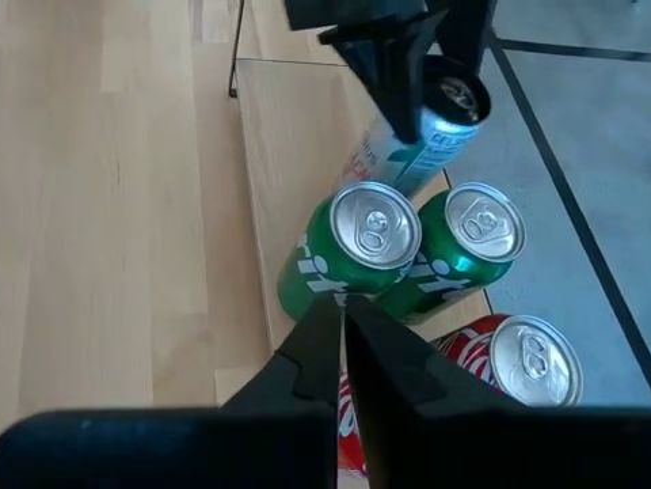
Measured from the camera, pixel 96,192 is 38 cm away.
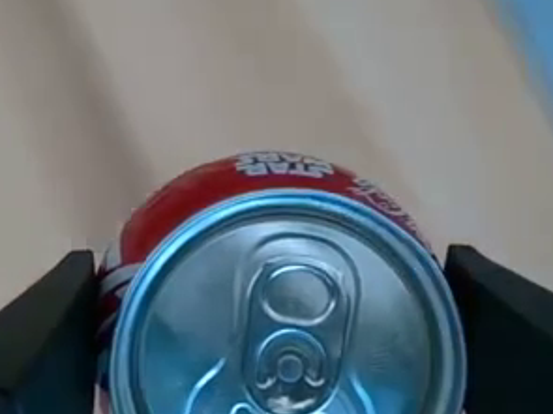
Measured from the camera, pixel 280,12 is 30 cm away.
